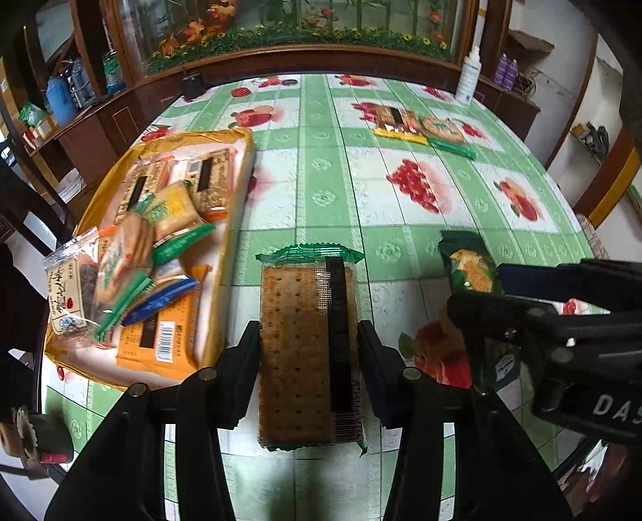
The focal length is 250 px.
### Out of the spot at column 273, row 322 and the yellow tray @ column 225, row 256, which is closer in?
the spot at column 273, row 322

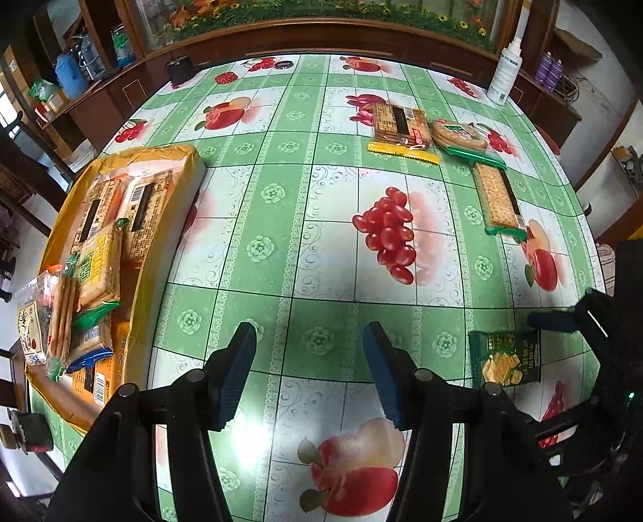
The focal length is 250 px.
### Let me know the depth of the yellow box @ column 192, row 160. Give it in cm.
20.7 cm

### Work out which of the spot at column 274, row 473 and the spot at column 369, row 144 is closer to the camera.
the spot at column 274, row 473

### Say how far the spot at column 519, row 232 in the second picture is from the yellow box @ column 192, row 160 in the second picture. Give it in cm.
33.2 cm

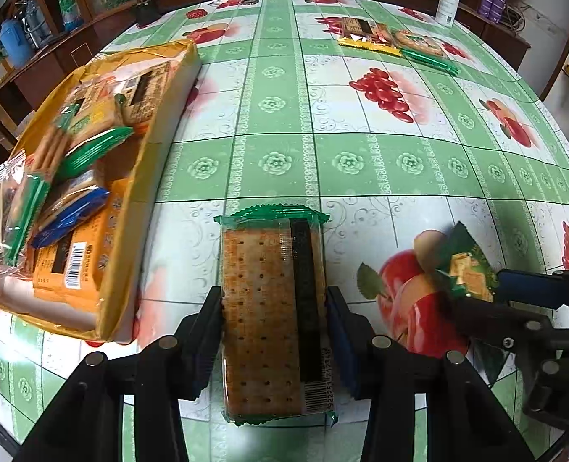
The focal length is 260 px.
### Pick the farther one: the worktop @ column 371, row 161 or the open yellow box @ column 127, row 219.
the worktop

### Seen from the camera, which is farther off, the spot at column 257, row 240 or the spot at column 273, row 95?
the spot at column 273, row 95

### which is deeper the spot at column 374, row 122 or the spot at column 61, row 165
the spot at column 374, row 122

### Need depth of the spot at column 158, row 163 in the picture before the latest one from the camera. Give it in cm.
22.8 cm

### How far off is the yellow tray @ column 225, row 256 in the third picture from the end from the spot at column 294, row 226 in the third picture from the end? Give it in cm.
7.7 cm

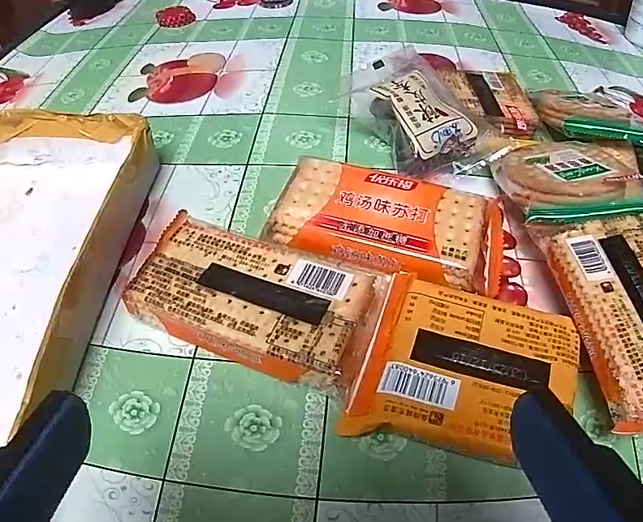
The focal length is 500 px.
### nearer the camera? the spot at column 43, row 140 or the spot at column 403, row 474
the spot at column 403, row 474

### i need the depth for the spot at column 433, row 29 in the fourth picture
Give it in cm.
44.9 cm

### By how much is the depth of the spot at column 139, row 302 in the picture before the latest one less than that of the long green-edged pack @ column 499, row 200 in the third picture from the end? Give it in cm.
5.8 cm

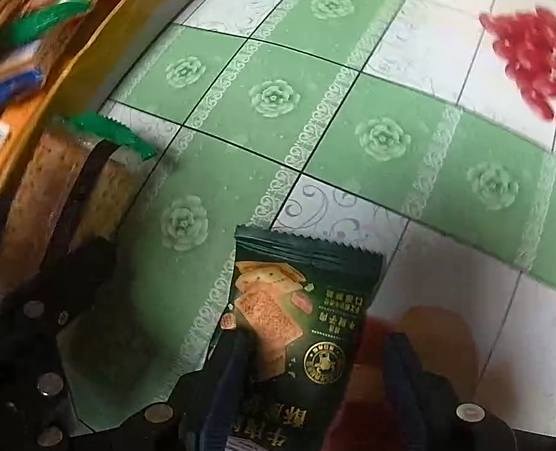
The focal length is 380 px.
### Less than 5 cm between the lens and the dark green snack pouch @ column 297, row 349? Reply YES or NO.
NO

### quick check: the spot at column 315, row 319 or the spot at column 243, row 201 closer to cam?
the spot at column 315, row 319

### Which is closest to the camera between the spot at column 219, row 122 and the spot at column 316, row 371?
the spot at column 316, row 371

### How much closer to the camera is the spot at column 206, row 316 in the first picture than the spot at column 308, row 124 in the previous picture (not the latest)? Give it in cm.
15.2 cm

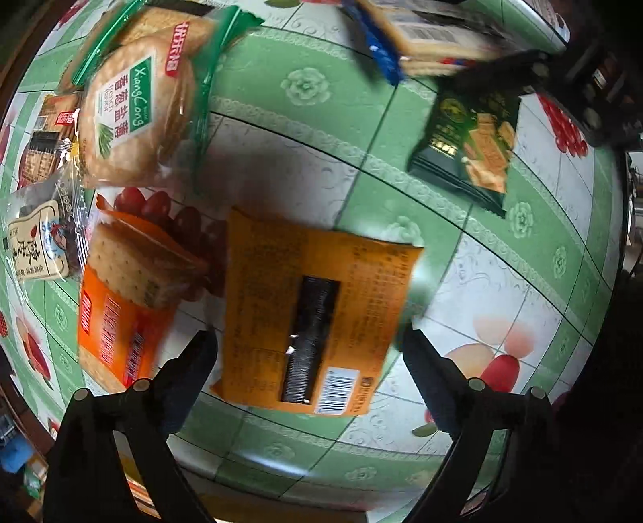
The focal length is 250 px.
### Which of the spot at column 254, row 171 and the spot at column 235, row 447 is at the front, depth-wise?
the spot at column 254, row 171

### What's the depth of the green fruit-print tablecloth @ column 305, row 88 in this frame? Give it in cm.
8.5 cm

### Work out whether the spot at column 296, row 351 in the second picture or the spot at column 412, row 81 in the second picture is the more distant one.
the spot at column 412, row 81 in the second picture

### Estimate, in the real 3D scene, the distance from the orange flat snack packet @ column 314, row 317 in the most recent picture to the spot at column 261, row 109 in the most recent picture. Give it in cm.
9.0 cm

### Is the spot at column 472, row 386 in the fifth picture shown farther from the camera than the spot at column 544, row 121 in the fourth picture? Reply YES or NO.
NO

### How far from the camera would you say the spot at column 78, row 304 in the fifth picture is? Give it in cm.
11.0 cm

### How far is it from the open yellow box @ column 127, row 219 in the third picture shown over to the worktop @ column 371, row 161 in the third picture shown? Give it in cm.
16.4 cm

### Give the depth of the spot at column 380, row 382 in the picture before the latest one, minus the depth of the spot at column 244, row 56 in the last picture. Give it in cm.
3.8 cm

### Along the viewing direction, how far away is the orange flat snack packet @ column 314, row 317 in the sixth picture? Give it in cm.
10.1 cm

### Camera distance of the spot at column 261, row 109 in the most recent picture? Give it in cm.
8.8 cm

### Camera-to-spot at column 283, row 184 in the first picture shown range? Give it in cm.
25.9 cm

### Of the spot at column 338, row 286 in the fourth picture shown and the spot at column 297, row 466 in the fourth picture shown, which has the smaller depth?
the spot at column 297, row 466 in the fourth picture shown

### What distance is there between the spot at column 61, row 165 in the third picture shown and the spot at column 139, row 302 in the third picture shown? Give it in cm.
10.0 cm

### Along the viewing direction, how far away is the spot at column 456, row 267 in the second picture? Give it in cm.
18.6 cm

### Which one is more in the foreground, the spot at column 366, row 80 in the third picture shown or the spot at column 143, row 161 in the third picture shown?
the spot at column 143, row 161 in the third picture shown

